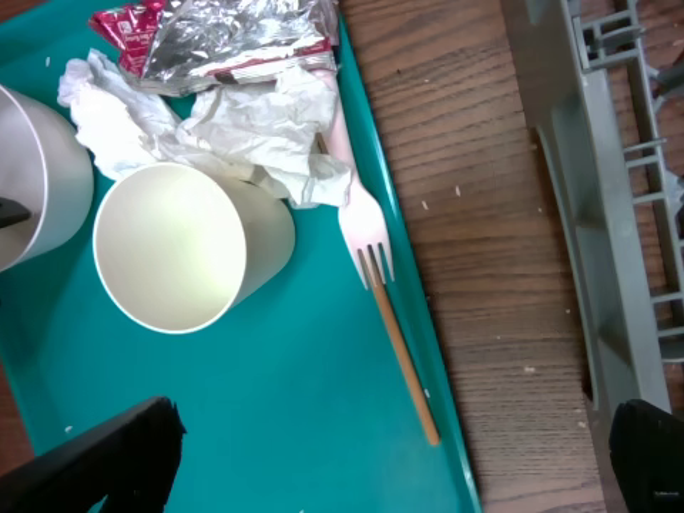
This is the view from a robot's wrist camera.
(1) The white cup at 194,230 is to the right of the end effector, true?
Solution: no
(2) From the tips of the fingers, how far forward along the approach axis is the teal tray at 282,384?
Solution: around 16.3 centimetres
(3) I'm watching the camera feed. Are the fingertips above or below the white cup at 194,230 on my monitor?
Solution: below
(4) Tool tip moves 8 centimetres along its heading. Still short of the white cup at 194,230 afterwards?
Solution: yes
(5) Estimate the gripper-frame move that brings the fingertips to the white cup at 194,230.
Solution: left 11.5 centimetres; down 2.5 centimetres; forward 17.1 centimetres
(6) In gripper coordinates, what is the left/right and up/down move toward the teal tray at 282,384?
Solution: left 7.3 centimetres; down 12.7 centimetres
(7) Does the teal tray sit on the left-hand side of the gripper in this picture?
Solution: yes
